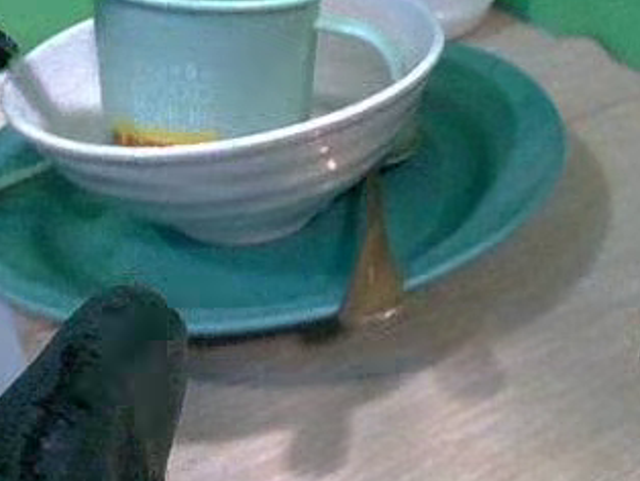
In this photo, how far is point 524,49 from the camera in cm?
44.1

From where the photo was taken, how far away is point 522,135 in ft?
1.009

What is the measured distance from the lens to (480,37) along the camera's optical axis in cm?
45.9

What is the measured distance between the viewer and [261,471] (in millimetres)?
227

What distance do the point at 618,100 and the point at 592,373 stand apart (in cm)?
18.5

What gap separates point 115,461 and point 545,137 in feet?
0.831

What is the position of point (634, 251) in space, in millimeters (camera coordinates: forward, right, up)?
(288, 112, -4)

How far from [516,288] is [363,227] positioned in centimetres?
6.0

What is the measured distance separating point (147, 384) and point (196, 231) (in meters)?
0.198

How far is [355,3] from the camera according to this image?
0.341 m

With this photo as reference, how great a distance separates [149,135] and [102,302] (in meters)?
0.193

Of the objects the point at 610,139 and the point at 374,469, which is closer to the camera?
the point at 374,469

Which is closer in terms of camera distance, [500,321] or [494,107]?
[500,321]

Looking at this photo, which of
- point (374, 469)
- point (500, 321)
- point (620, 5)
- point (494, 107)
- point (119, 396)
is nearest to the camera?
point (119, 396)

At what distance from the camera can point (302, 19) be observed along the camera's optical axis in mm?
268

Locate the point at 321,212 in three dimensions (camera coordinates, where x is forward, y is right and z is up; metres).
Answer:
(0.308, 0.001, 0.010)

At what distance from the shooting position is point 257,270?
0.951ft

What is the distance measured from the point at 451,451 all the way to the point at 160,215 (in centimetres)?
12.0

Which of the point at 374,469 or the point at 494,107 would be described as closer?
the point at 374,469

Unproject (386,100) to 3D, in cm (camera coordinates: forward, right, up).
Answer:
(25.1, 2.0, 4.2)

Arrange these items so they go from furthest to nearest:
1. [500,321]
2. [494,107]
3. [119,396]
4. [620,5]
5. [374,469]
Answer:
[620,5] > [494,107] > [500,321] > [374,469] > [119,396]

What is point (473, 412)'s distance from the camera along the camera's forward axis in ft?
0.773

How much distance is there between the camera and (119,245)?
30.6 centimetres
